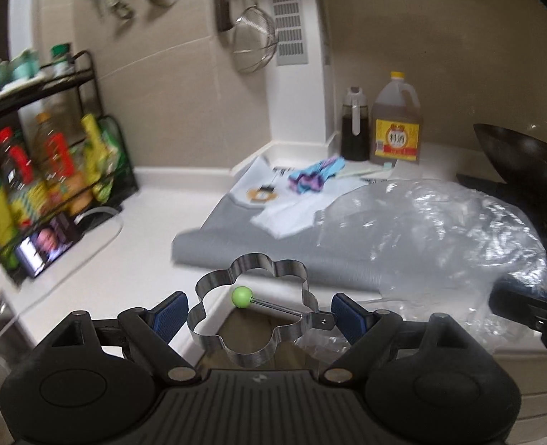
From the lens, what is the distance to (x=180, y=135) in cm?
55.7

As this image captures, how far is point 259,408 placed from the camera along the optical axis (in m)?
0.047

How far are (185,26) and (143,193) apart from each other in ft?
1.411

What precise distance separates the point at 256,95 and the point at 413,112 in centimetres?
38.5

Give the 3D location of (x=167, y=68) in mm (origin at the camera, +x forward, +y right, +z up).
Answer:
(473, -226, 336)

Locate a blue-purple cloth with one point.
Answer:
[316,175]

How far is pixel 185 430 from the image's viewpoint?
0.127 ft

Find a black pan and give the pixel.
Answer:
(520, 157)

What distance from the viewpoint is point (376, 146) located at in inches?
24.33

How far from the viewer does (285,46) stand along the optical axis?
564 millimetres

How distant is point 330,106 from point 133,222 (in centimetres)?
55.3

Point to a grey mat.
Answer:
(233, 240)

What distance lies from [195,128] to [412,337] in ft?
1.839

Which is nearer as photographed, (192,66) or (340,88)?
(192,66)

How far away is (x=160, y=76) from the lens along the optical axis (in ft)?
1.605

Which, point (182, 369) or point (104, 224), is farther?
point (104, 224)

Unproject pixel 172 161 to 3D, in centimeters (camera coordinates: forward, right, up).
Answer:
(60.3, -24.4, 15.0)

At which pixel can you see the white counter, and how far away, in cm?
(133, 236), 46.8 cm

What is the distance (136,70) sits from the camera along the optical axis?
495 millimetres

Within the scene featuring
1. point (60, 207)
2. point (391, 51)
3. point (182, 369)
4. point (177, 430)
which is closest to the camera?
point (177, 430)

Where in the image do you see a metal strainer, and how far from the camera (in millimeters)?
(253, 39), 489 millimeters

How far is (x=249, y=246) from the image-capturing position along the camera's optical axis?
1.180ft

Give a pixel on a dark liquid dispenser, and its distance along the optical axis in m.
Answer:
(355,125), 0.618 m
